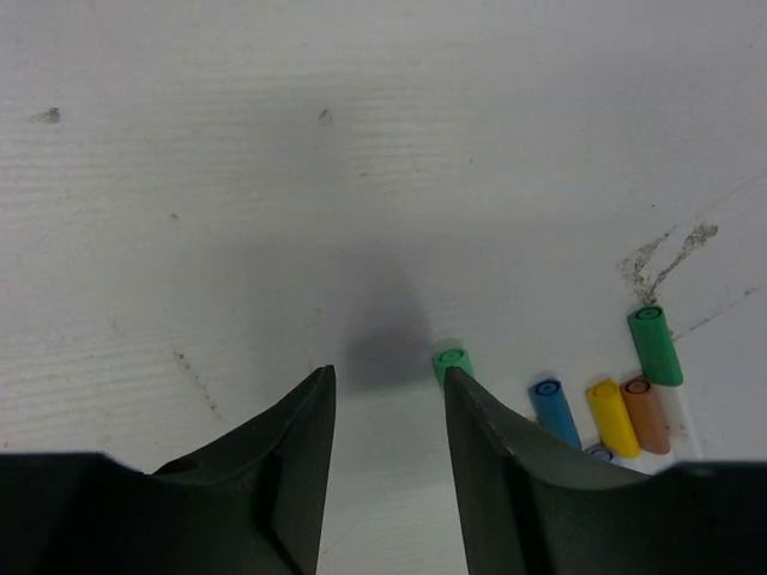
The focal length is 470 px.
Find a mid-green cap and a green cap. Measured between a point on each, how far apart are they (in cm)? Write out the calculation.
Mid-green cap: at (451, 356), depth ≈ 17.2 cm
Green cap: at (651, 332), depth ≈ 17.7 cm
Offset across the image ≈ 7.7 cm
Depth offset = 17.7 - 17.2 = 0.5 cm
Total distance = sqrt(offset across the image^2 + depth offset^2) = sqrt(7.7^2 + 0.5^2) = 7.7 cm
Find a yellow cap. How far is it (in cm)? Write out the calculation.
Position in the image: (605, 400)
Edges: (599, 383), (626, 458)
Span in the image = sqrt((626 - 599)^2 + (458 - 383)^2) = 80 px
Actual span ≈ 3.3 cm
Distance from the camera = focal length * actual span / span in the image = 470 * 3.3 / 80 = 19.4 cm
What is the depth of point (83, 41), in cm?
12.8
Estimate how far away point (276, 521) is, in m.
0.07
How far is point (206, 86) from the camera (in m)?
0.14
